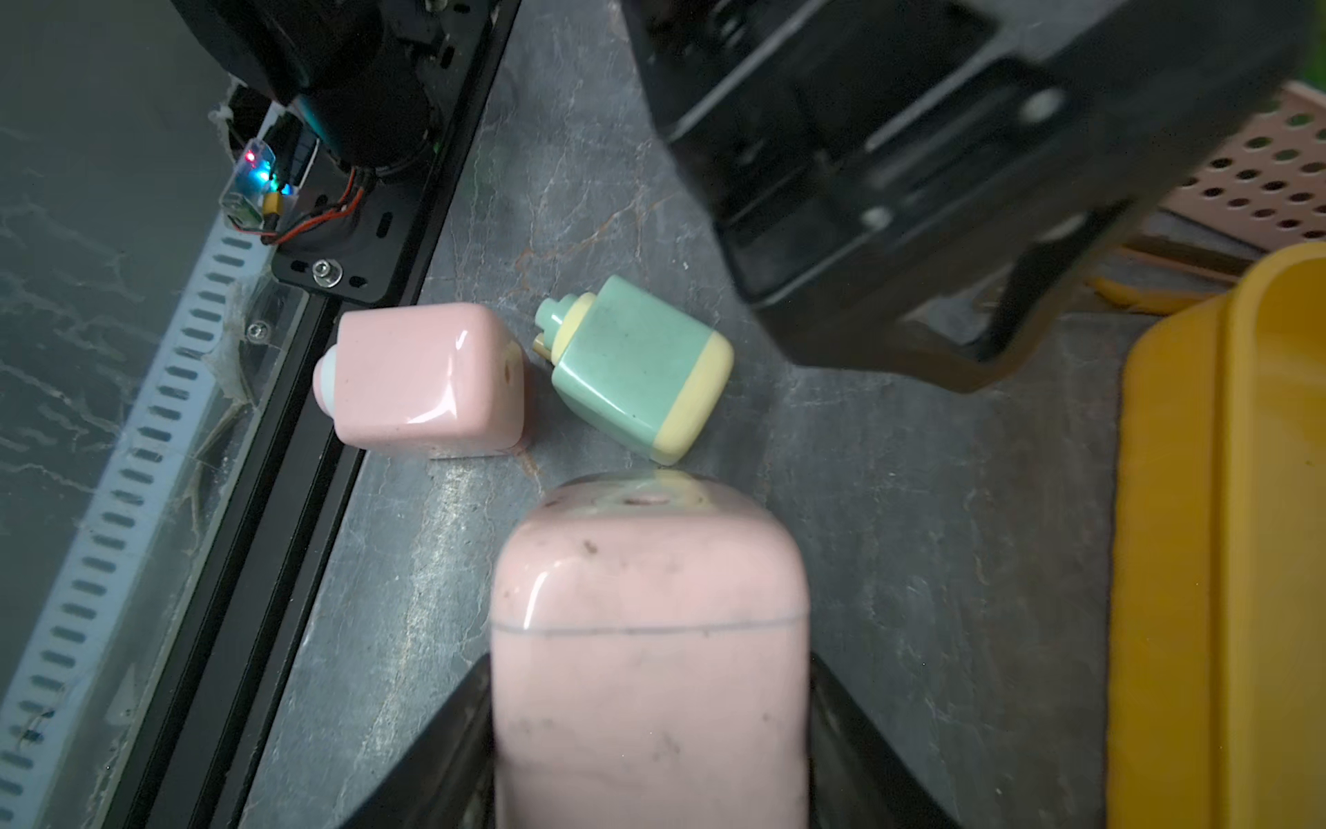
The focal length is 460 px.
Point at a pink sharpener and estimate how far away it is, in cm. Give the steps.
Location: (649, 611)
Opposite edges: (490, 649), (809, 649)
Size in pixels = 809 − 490 = 319 px
True size ≈ 5.2 cm
Depth = focal length × true size ÷ size in pixels = 460 × 5.2 ÷ 319 = 7.5 cm
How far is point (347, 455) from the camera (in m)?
0.257
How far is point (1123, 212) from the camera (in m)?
0.072
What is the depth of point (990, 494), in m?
0.260
